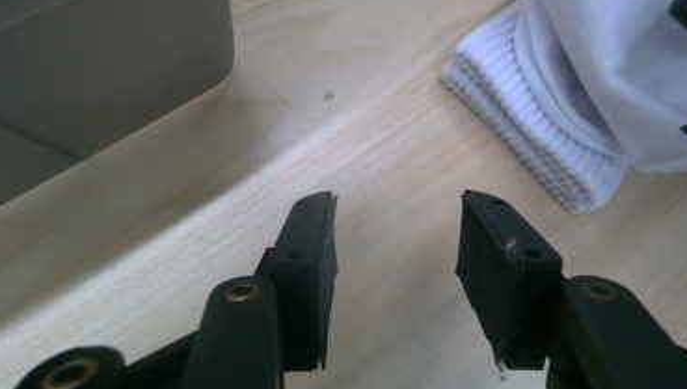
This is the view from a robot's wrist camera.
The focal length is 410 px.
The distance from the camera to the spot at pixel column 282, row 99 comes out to 137mm.
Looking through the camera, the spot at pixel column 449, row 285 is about 135mm away.
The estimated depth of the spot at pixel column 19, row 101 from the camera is 82mm.
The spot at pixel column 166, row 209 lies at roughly 124mm from the camera.
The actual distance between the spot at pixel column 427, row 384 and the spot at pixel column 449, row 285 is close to 32mm.
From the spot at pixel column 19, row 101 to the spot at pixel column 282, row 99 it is 71mm.
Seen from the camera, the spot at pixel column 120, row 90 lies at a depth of 100mm.
